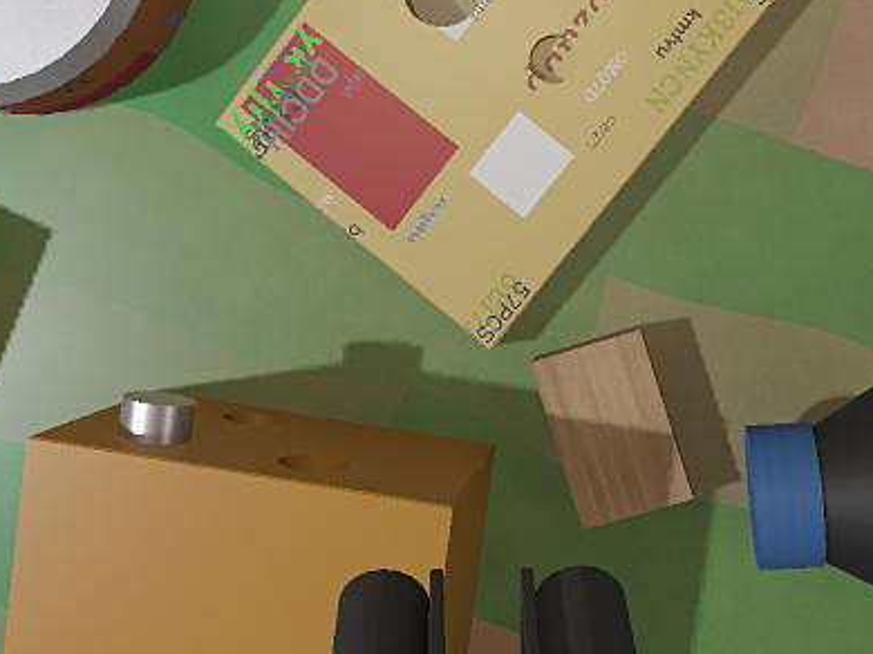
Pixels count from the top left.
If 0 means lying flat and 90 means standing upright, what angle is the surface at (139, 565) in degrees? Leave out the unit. 0
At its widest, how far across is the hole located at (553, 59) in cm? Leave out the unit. 1
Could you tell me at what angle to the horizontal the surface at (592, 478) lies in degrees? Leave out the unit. 0
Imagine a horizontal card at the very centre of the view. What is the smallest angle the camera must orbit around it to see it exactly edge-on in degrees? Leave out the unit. 79
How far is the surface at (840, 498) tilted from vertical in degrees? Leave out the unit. 59
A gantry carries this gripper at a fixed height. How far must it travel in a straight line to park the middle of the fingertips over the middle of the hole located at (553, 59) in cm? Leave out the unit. 8
